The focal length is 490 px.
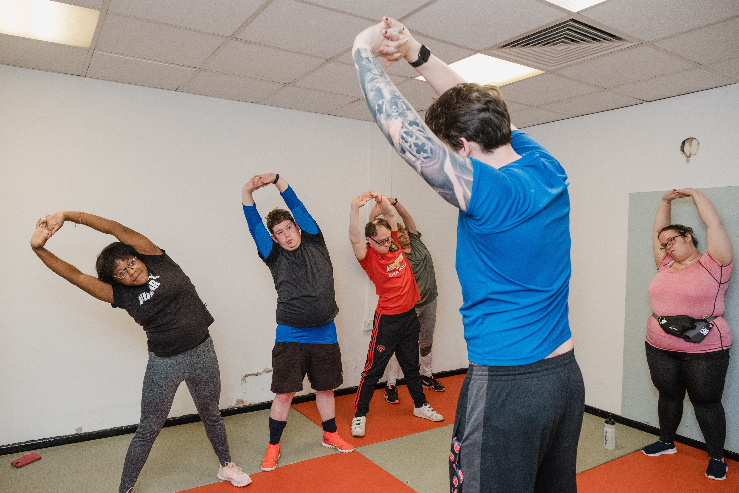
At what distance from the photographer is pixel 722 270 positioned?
3148mm

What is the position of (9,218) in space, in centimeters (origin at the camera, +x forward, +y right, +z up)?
(316, -233, 18)

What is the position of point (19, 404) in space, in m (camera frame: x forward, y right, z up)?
(3.18, -2.28, -1.03)

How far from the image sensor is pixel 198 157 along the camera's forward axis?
3776mm

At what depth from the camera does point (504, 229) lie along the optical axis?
967mm

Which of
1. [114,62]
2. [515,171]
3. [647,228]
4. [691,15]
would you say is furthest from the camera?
[647,228]

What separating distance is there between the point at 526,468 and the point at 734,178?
3.30 meters

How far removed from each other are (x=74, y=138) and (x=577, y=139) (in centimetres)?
401

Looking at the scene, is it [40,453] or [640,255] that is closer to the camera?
[40,453]

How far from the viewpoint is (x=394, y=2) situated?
90.3 inches

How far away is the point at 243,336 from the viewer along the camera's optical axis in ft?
13.0

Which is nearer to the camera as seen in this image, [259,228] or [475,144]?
[475,144]

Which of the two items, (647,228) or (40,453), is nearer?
(40,453)

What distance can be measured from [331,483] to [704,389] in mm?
2425

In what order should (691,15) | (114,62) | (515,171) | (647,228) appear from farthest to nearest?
1. (647,228)
2. (114,62)
3. (691,15)
4. (515,171)

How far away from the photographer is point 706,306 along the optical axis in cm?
316

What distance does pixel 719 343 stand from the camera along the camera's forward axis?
3133mm

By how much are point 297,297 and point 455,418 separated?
86.2 inches

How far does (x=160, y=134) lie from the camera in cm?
363

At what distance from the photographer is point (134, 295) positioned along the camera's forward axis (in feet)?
8.54

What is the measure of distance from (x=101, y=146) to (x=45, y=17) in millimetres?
1011

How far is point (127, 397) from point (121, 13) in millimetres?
2541

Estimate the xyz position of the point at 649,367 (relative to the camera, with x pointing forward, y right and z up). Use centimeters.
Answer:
(346, 200, -86)
